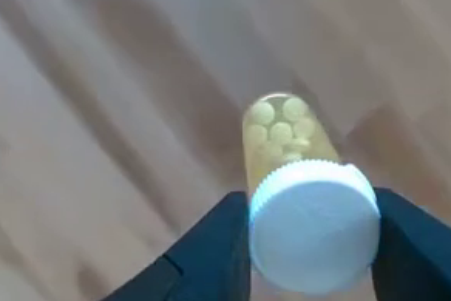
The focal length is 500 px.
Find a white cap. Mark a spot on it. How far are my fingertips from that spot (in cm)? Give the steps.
Where the fingertips would meet: pixel (313, 212), depth ≈ 10.9 cm
White cap: pixel (314, 207), depth ≈ 9.2 cm
Ahead = object depth − fingertip depth = 9.2 − 10.9 = -1.7 cm
Right of the fingertips ≈ -0.2 cm
Down from the fingertips ≈ -0.4 cm
Straight-line distance = √(ahead² + right² + down²) = √((-1.7)² + (-0.2)² + (-0.4)²) = 1.8 cm
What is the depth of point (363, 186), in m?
0.093
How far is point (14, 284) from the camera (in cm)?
33.5
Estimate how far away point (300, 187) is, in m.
0.091
